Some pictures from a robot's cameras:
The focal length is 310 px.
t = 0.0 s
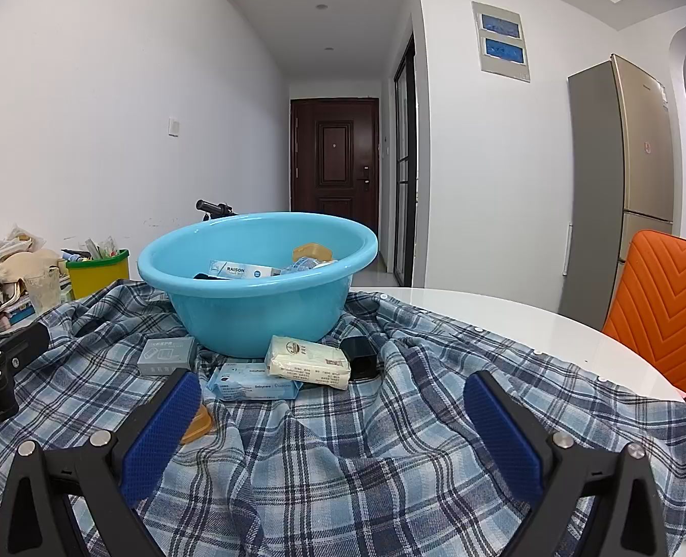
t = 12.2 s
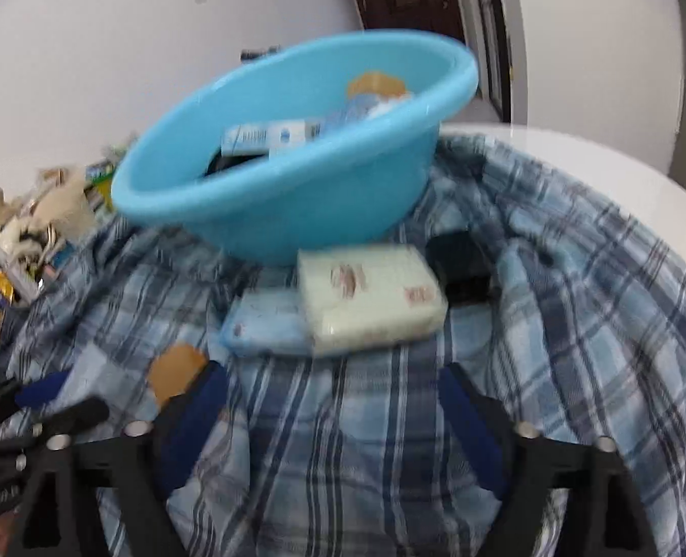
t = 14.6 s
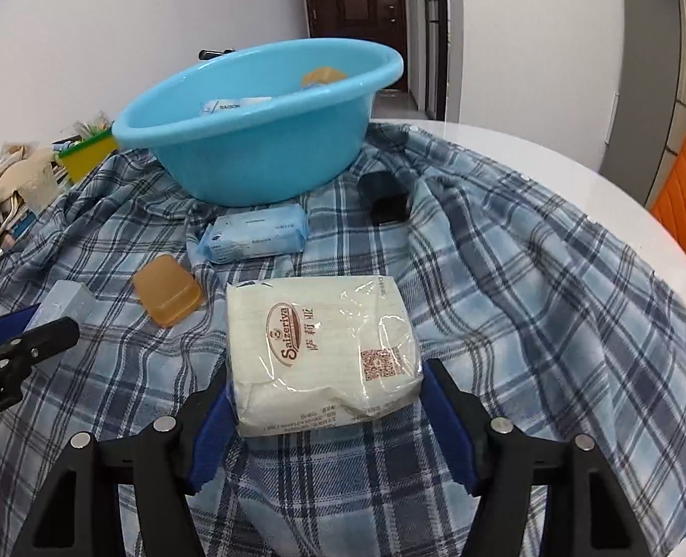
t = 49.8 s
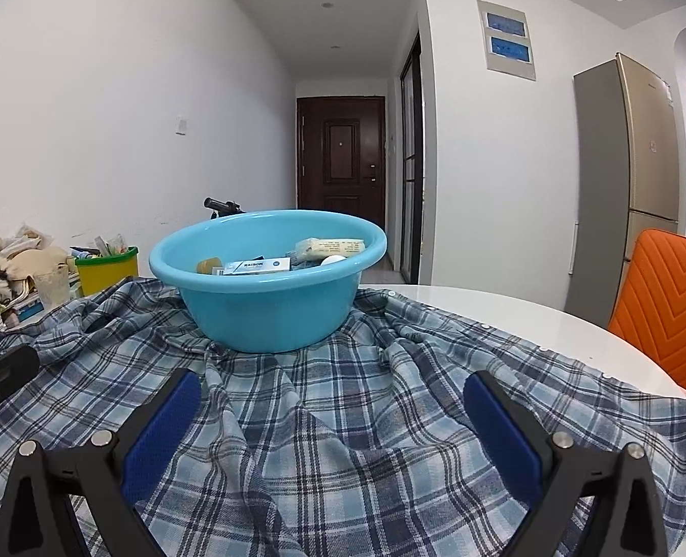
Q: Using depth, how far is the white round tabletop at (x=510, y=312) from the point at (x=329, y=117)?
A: Approx. 161 inches.
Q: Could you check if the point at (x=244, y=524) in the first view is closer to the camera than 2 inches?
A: No.
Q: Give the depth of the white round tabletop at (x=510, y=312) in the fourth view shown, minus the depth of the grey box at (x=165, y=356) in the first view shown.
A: 7 inches.
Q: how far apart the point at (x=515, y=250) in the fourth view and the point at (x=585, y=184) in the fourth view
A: Approx. 25 inches.
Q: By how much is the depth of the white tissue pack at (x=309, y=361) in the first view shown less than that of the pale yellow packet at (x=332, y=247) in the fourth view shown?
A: 4 inches.
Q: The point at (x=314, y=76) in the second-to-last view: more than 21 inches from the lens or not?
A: No.
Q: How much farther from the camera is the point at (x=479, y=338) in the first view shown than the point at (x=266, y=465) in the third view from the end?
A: 10 inches.
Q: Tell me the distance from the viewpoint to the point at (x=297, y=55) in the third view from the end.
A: Approx. 12 inches.
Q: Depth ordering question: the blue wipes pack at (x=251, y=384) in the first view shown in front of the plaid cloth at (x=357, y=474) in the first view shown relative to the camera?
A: No.
